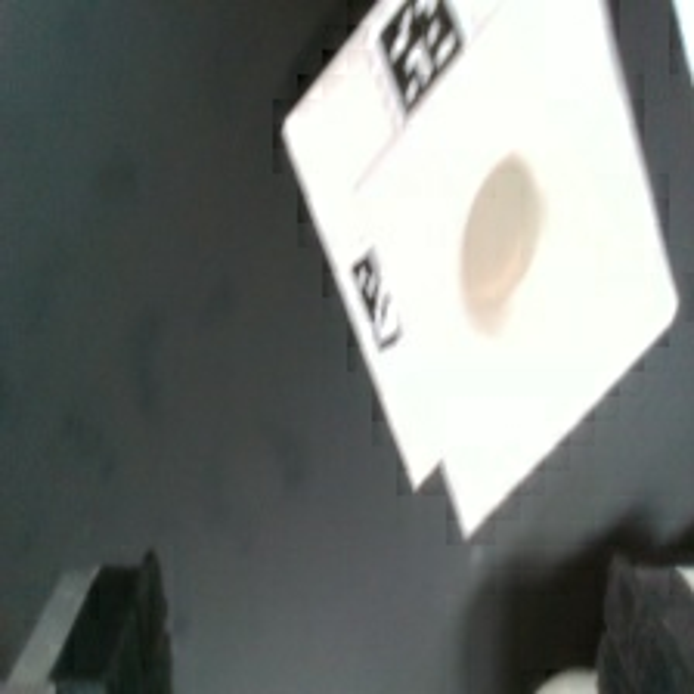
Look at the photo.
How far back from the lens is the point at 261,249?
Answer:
17.4 cm
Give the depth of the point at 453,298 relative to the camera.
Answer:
11.2 cm
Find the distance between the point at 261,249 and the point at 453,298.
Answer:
8.4 cm
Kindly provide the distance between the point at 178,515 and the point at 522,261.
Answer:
14.0 cm
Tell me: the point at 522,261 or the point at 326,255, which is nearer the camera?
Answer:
the point at 522,261
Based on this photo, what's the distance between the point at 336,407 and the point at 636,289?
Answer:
10.3 cm
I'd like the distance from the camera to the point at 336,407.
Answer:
18.4 cm
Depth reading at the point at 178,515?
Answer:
19.0 cm
